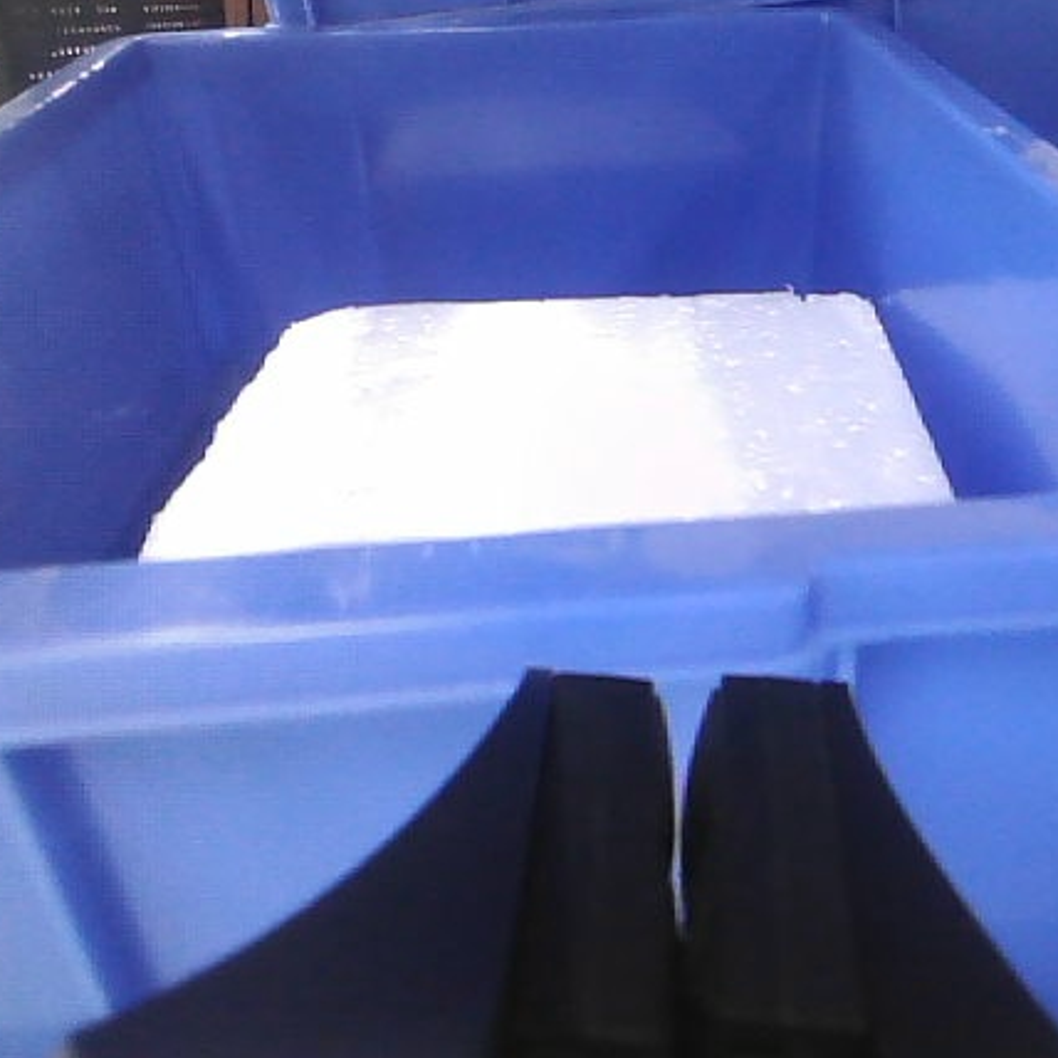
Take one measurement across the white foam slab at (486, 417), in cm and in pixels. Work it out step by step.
Physical size ≈ 24.6 cm
Opposite edges: (212, 438), (907, 385)
Apparent size = √((907 - 212)² + (438 - 385)²) = 697 px
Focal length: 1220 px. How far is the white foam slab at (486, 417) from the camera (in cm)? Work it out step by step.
Depth = focal length × physical size / apparent size = 1220 × 24.6 / 697 = 43.1 cm
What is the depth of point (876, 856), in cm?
8.9
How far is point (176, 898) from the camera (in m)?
0.233
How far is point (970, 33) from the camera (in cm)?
62.0
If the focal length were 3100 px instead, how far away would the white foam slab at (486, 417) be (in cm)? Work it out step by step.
Depth = focal length × physical size / apparent size = 3100 × 24.6 / 697 = 109.4 cm
